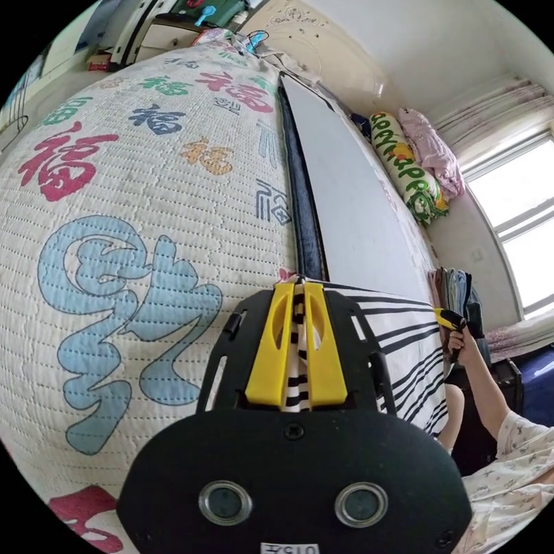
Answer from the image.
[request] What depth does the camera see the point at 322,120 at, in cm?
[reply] Roughly 61.4 cm
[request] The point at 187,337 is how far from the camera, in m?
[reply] Roughly 0.145 m
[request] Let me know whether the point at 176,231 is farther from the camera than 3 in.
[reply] Yes
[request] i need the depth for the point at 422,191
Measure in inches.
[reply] Roughly 42.2 in
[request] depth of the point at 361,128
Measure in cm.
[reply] Roughly 137.1 cm
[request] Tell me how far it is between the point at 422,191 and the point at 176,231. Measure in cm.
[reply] Roughly 156.9 cm
